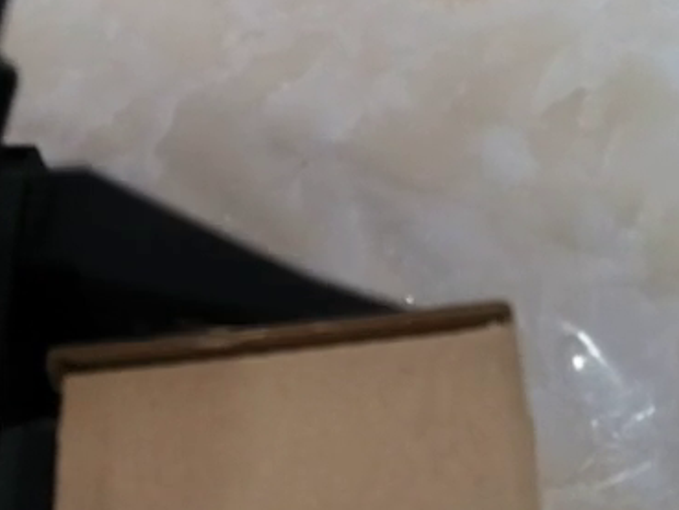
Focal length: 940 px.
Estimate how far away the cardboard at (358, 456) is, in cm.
11.5
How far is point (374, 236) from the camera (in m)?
0.228
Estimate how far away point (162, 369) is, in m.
0.118
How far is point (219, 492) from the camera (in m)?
0.108
